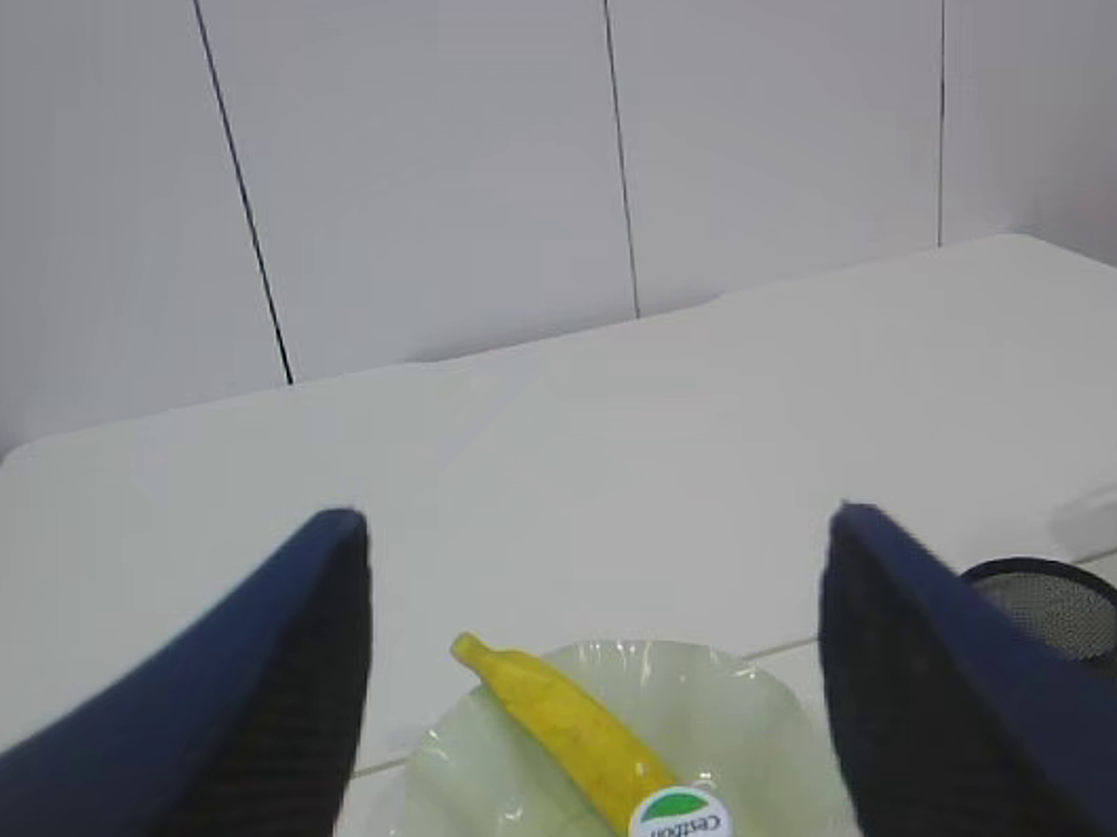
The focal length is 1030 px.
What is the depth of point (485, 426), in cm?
96.4
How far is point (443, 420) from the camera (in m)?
0.99
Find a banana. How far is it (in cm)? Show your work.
Location: (612, 768)
Edge pixels: (537, 741), (587, 695)
Apparent size = sqrt((587 - 537)^2 + (741 - 695)^2) = 68 px
Actual size: about 3.4 cm
Depth = focal length * actual size / apparent size = 1030 * 3.4 / 68 = 51.5 cm
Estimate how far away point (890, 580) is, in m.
0.10
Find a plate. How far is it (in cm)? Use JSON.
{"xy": [734, 732], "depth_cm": 54.7}
